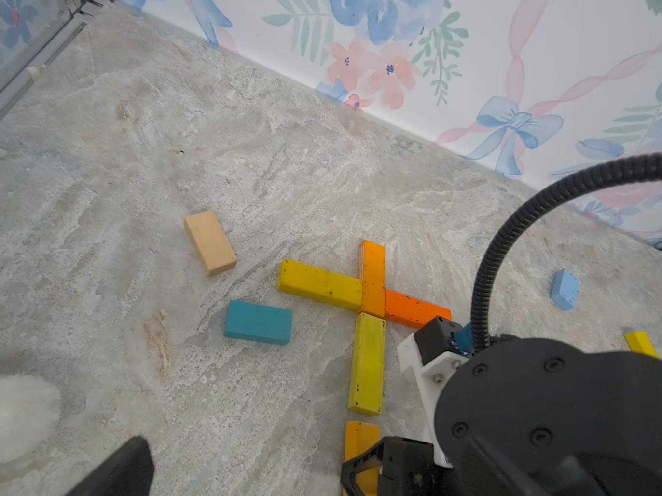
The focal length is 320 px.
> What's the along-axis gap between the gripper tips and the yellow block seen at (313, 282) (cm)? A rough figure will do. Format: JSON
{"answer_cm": 23}
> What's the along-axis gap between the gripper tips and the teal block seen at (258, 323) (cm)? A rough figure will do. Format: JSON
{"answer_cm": 18}
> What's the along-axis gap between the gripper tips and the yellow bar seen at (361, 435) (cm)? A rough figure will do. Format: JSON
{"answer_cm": 12}
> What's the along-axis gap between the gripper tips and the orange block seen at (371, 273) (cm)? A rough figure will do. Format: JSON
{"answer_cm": 26}
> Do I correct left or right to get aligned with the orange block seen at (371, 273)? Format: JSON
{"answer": "right"}
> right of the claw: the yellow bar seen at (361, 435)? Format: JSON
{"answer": true}
